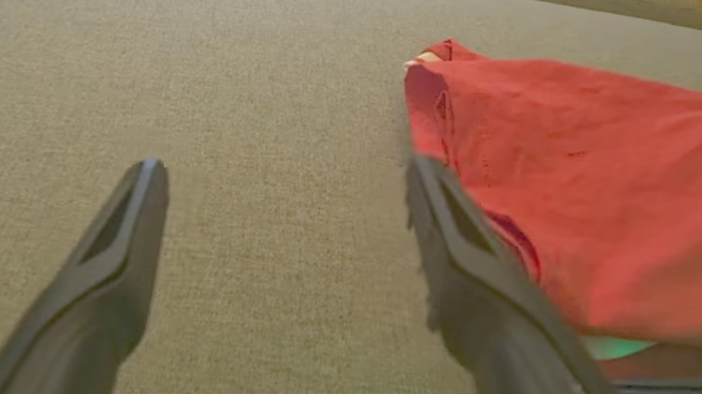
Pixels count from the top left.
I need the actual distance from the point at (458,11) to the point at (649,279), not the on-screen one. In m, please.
Best guess: 0.269 m.

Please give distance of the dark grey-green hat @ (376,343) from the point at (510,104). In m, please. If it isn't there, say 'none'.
none

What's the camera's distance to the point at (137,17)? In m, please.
It's about 0.342 m away.

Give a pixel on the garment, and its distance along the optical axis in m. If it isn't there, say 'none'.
(643,223), 0.258 m

